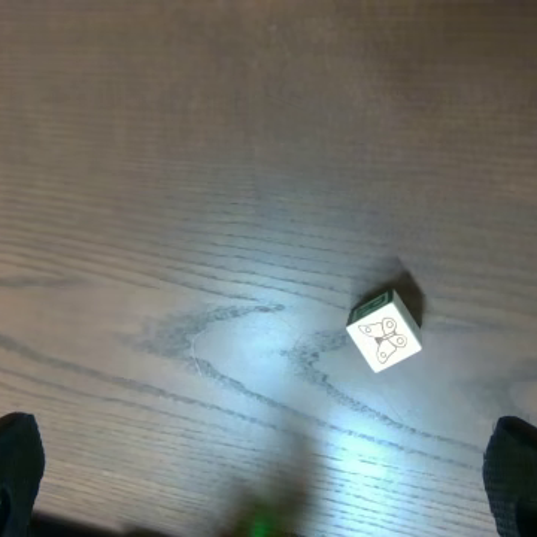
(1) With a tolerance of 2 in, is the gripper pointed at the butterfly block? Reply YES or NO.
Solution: NO
